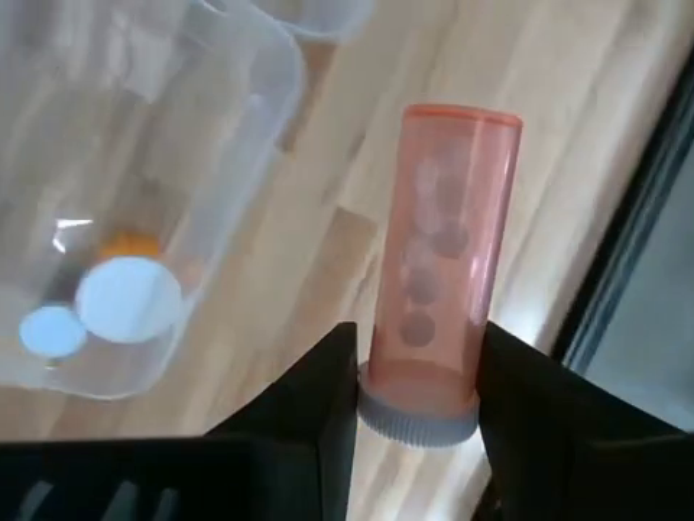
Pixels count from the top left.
Determine the distance from the wooden desk @ 511,87 to the spot at pixel 148,403. Answer in a sentence.
The wooden desk @ 511,87 and the spot at pixel 148,403 sit about 35.3 centimeters from each other.
Along the viewing direction, how far away is the wooden desk @ 511,87? Tell me briefly.
The scene depth at the wooden desk @ 511,87 is 36.3 centimeters.
Can you tell how far the spot at pixel 148,403 is from the camera? Answer in a sentence.
The spot at pixel 148,403 appears at a camera distance of 32.0 centimeters.
